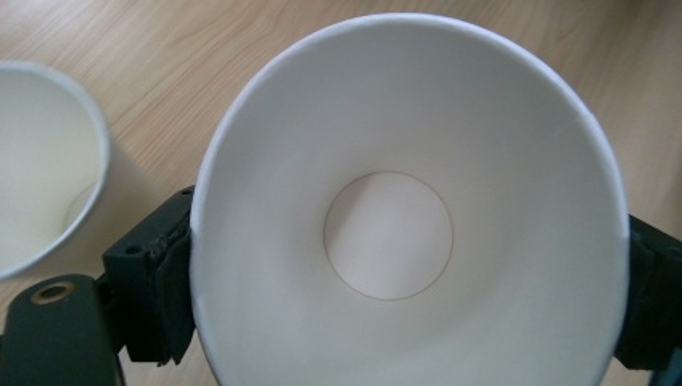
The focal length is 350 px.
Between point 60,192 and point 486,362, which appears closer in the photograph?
point 486,362

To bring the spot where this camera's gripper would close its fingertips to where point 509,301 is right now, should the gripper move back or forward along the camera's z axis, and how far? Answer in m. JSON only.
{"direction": "back", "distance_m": 0.028}

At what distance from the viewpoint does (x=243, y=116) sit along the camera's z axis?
0.074 meters

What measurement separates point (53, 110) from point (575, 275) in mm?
178

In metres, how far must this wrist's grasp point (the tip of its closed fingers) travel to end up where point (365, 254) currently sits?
0.026

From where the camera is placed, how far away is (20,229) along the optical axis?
16.0 centimetres

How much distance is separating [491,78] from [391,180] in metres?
0.061

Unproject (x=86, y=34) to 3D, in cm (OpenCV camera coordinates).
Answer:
(-16.5, -10.2, 22.3)

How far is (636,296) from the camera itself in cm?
6.2

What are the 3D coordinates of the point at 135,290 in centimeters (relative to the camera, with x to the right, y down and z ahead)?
(-3.6, 1.7, 6.1)

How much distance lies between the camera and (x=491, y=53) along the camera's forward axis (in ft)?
0.242

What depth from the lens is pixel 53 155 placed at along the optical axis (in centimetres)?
15.8

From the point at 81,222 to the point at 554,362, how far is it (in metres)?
0.130

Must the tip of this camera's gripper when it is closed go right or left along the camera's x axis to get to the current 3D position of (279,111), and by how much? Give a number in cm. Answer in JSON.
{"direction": "left", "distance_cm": 2.4}

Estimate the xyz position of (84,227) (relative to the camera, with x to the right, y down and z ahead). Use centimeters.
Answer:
(-8.1, 1.1, 10.9)

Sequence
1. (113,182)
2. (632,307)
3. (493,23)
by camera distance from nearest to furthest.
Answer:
1. (632,307)
2. (113,182)
3. (493,23)

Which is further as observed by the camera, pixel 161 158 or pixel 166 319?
pixel 161 158

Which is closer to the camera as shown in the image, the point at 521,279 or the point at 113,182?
the point at 521,279

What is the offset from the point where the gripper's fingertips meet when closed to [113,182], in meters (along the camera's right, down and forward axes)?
(-0.085, -0.011, 0.002)

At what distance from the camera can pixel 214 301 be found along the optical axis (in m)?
0.072

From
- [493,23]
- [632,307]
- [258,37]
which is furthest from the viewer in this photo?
[493,23]

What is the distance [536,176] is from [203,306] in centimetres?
7.9

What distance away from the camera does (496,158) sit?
9.1cm

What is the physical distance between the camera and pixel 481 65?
0.252ft

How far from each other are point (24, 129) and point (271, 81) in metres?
0.127

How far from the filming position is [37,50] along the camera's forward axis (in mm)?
217

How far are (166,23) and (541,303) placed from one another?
0.263 metres
